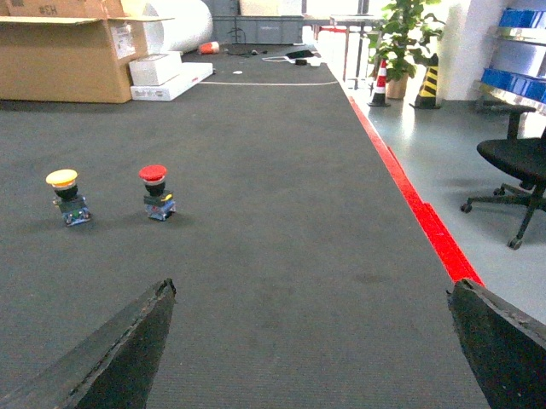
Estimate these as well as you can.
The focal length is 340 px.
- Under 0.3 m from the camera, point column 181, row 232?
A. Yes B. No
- B. No
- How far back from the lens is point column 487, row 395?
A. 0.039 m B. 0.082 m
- B. 0.082 m
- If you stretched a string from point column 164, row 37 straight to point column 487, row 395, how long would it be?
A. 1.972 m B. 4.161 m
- A. 1.972 m
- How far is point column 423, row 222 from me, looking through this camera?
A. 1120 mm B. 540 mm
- B. 540 mm
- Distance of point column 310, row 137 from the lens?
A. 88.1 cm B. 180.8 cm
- A. 88.1 cm
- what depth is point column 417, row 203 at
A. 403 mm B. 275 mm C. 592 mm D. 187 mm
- C. 592 mm
